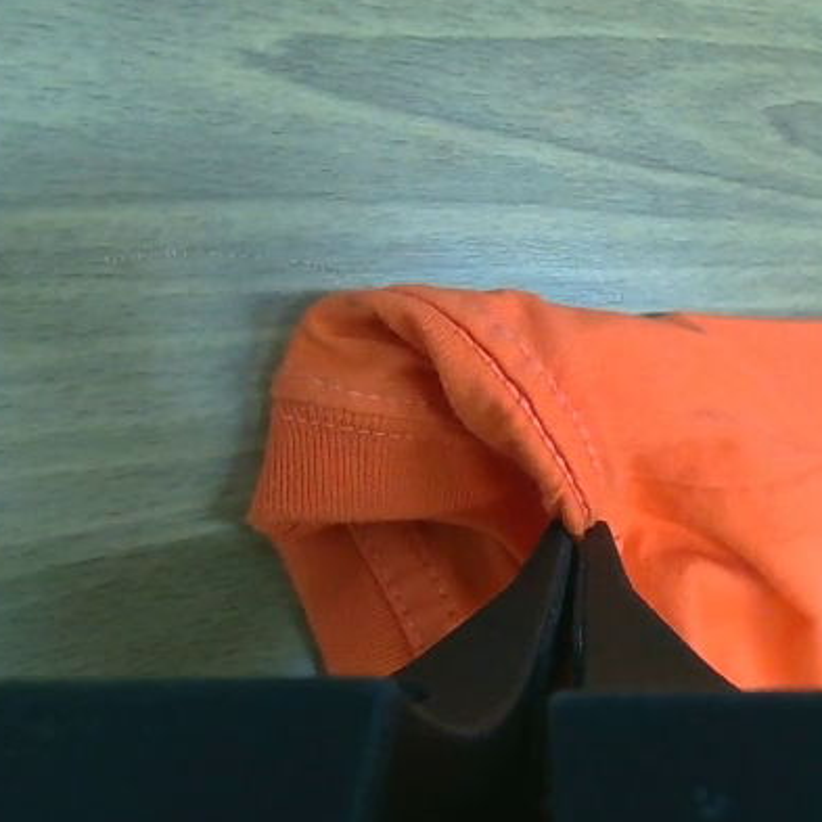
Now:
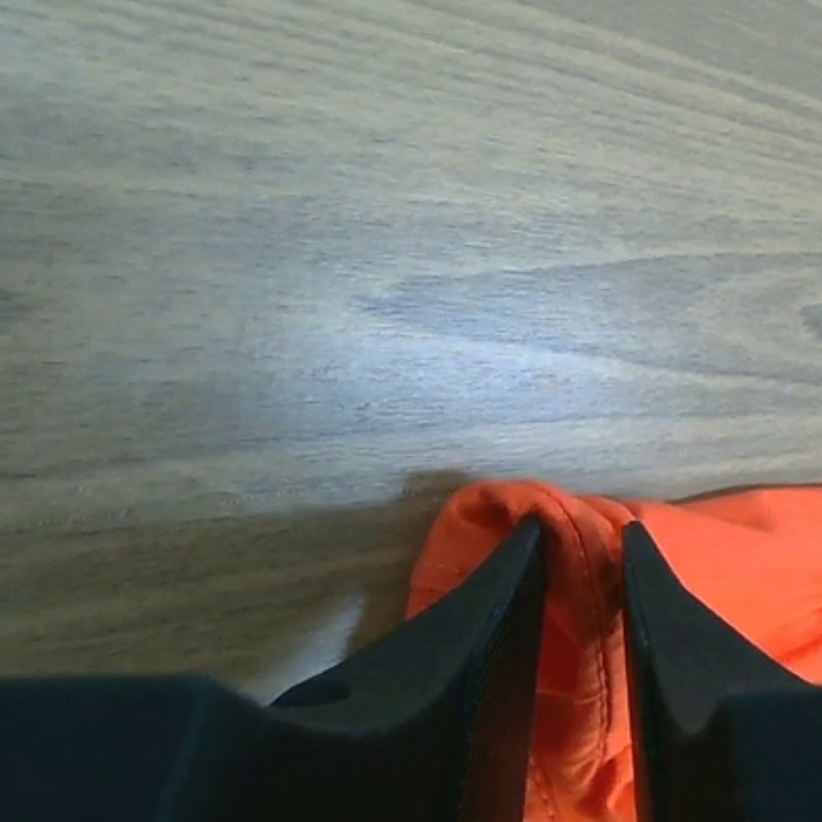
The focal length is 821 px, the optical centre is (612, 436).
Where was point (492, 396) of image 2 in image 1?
[405, 171]
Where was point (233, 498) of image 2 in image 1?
[117, 255]
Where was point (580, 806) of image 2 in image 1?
hidden
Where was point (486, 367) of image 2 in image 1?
[396, 139]
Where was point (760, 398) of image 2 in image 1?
[722, 202]
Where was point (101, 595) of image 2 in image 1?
out of view
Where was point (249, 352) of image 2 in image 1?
[121, 99]
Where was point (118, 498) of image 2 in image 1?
out of view
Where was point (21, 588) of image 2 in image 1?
out of view
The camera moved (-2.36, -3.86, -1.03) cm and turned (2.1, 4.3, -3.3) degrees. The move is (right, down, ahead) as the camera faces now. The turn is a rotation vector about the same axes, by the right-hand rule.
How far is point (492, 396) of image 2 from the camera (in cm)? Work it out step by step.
In image 1: (405, 171)
Lens distortion: small
Without the rotation = (405, 171) rotated by (-2.1, -4.3, 3.3) degrees = (356, 185)
Shift in y = 185 - 396 = -211 px
Pixels from centre = 185 - 436 = -251 px
Depth = (focal length * move down - pixels from centre * move ahead) / shift = (821 * (-3.86) - (-251) * (-1.03)) / (-211) = (-3169.06 - 258.53) / (-211) = -3427.59 / (-211) = 16.2 cm
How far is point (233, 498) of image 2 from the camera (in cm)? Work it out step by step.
In image 1: (117, 255)
Lens distortion: small
Without the rotation = (117, 255) rotated by (-2.1, -4.3, 3.3) degrees = (45, 247)
Shift in y = 247 - 498 = -251 px
Pixels from centre = 247 - 436 = -189 px
Depth = (focal length * move down - pixels from centre * move ahead) / shift = (821 * (-3.86) - (-189) * (-1.03)) / (-251) = (-3169.06 - 194.67) / (-251) = -3363.73 / (-251) = 13.4 cm
